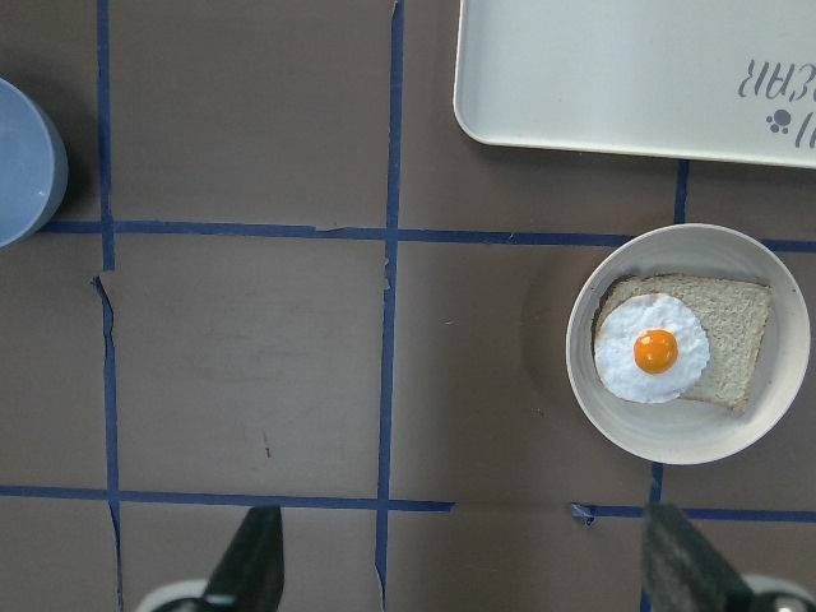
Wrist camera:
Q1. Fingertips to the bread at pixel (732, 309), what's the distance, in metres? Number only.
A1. 0.412

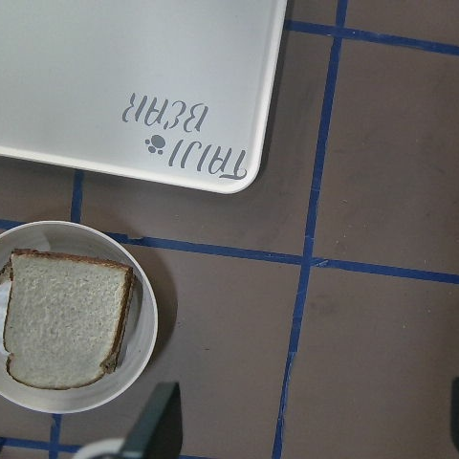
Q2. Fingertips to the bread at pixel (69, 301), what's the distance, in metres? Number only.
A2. 0.353

